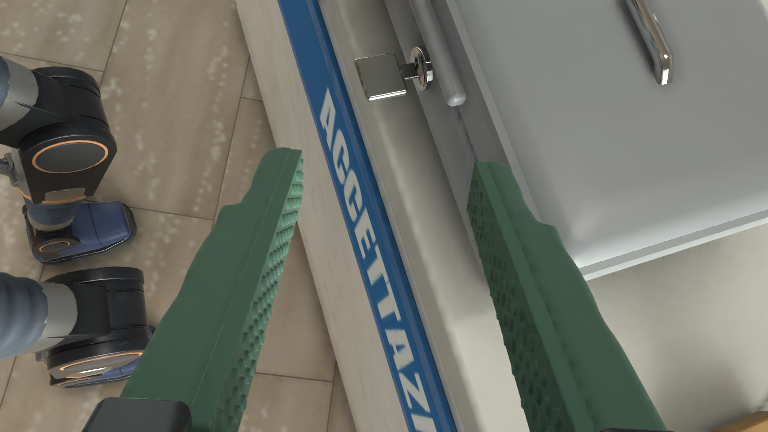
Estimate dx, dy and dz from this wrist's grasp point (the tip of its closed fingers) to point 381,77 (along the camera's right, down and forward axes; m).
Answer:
(-0.002, -0.057, 0.102)

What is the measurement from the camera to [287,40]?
752 millimetres

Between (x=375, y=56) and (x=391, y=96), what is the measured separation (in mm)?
22

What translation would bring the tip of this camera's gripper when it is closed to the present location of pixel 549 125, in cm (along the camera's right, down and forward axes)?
(6.6, -2.6, 5.4)

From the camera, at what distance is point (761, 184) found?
23.3 centimetres

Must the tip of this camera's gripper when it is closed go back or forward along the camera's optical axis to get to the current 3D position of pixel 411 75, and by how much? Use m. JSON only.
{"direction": "forward", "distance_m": 0.106}

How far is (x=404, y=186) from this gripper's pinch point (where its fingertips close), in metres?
0.125

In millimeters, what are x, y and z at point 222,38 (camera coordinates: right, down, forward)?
(-384, -422, 1299)

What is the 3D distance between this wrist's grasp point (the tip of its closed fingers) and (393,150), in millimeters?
132

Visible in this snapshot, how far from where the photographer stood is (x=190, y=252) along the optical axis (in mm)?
1141

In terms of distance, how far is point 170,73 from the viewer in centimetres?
124.9

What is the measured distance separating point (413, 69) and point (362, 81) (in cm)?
2.8

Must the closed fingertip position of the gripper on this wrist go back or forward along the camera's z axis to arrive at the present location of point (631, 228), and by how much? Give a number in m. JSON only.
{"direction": "forward", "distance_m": 0.047}

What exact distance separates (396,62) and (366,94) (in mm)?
24

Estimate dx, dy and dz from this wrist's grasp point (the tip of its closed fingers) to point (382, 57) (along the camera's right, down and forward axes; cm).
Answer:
(-0.2, -6.8, 10.5)

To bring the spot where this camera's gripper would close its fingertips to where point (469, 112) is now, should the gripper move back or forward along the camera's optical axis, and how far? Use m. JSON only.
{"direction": "forward", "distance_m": 0.073}

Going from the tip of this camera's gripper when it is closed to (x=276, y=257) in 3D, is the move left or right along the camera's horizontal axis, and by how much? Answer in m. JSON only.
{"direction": "left", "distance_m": 0.025}

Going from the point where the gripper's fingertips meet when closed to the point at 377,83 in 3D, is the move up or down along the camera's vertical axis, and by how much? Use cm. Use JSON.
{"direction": "up", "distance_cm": 5.4}

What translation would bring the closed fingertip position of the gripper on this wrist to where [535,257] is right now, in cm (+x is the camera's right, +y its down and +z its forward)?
(3.2, 2.0, -5.1)

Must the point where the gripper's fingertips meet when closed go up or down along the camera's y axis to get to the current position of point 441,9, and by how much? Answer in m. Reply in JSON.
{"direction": "up", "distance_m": 0.081}
